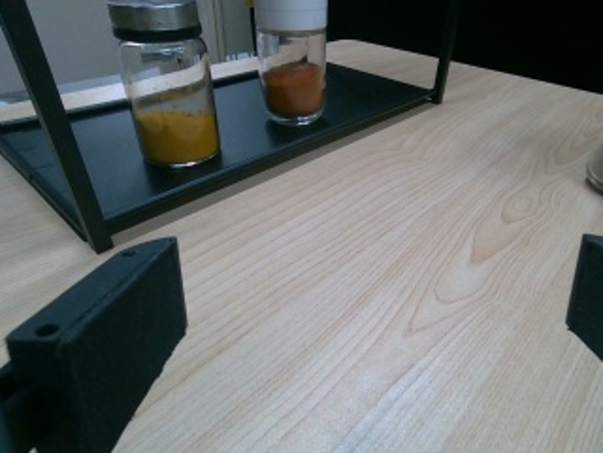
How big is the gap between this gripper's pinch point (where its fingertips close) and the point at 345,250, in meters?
0.141

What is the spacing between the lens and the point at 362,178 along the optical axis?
1.101 ft

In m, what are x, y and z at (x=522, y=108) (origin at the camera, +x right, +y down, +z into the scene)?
(0.281, -0.149, 0.497)

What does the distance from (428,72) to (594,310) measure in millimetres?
608

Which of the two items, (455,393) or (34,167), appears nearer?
(455,393)

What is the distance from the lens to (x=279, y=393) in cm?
17.2

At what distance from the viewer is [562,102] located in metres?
0.520

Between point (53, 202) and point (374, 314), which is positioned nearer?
point (374, 314)

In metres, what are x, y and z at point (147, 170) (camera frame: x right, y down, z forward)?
(-0.118, -0.043, 0.325)

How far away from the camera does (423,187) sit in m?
0.320

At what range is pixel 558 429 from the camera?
15.7 cm

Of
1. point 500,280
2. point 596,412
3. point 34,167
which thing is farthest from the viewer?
point 34,167

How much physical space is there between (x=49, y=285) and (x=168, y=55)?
159 mm

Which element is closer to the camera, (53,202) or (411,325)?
(411,325)

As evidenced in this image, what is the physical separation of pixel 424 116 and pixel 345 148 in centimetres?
13.8

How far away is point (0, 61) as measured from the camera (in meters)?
1.216

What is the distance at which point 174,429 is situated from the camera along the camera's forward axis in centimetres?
16.2

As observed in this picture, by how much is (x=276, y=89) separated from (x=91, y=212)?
0.714ft

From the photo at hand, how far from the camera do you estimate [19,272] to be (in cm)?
24.5

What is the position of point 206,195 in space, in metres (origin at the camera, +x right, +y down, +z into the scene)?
(-0.070, -0.023, 0.313)

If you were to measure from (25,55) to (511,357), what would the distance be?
0.259m

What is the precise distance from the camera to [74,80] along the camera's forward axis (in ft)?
4.454

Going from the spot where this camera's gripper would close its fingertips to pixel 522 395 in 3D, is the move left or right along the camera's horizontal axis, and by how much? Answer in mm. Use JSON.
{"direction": "right", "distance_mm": 78}

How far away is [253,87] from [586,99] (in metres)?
0.460

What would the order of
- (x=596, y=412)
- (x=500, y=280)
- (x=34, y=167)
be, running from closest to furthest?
(x=596, y=412)
(x=500, y=280)
(x=34, y=167)

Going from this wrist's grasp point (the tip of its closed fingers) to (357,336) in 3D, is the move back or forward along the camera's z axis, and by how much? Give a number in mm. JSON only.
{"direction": "forward", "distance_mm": 82}

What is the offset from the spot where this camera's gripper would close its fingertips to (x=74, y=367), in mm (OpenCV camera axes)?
(-51, 13, -51)
